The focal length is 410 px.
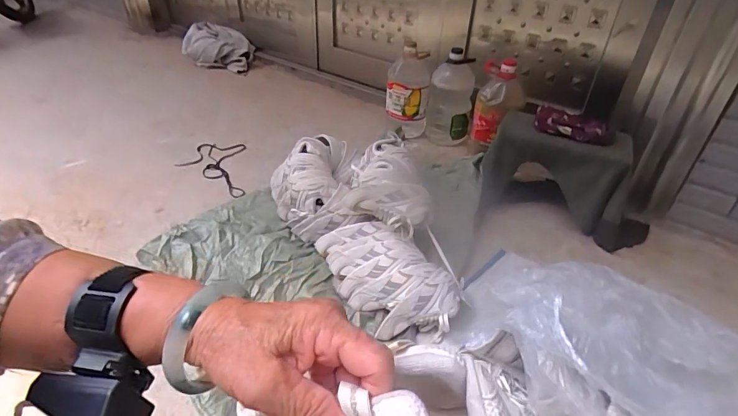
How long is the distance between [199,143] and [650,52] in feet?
5.093

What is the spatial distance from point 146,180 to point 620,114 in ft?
5.255

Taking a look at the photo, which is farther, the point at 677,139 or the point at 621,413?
the point at 677,139

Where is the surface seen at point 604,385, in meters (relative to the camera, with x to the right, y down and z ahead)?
(0.321, 0.242, 0.557)

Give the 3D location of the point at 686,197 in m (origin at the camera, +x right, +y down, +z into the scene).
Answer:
(0.924, -0.032, 1.192)

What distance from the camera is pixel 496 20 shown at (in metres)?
1.525

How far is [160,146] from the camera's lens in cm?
155.9

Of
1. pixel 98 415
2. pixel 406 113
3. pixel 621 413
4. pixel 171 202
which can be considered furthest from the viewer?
pixel 406 113

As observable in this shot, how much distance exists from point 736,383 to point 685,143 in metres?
0.798

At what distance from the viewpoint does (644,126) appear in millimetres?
1241

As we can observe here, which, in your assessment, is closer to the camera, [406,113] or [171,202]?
[171,202]

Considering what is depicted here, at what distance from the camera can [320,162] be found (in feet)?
3.766

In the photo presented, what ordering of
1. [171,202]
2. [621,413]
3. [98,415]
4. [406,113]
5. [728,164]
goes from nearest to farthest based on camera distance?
[98,415] → [621,413] → [728,164] → [171,202] → [406,113]

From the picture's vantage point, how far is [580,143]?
108.8cm

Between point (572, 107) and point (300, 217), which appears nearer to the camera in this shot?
point (300, 217)

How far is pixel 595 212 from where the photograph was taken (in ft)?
3.701

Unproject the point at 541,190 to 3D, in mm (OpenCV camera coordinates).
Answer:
(568, -57, 1351)

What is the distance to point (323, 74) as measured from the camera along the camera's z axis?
210.1 cm

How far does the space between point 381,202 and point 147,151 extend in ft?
3.519

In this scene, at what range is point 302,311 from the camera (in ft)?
0.725

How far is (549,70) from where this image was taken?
1442 millimetres

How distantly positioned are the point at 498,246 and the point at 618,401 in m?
0.560

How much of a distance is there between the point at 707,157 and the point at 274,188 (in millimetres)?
1222
